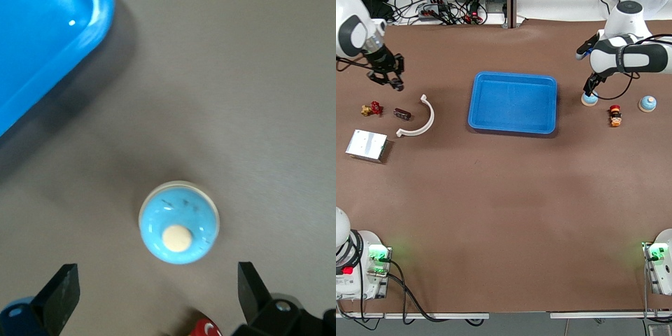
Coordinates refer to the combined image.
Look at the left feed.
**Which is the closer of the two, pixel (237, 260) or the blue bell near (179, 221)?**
The blue bell near (179, 221).

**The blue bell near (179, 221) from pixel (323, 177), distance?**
0.123 meters.

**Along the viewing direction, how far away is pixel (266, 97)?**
0.208 meters.

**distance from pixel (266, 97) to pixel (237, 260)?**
0.136 meters.

